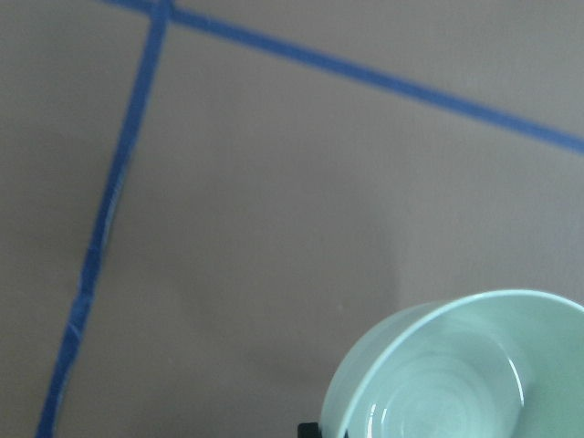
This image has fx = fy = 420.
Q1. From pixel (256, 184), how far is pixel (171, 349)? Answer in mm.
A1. 103

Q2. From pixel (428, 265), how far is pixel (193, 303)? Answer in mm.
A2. 140

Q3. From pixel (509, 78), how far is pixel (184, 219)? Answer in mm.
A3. 221

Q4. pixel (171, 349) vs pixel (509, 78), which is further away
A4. pixel (509, 78)

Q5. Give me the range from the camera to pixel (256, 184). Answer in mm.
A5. 245

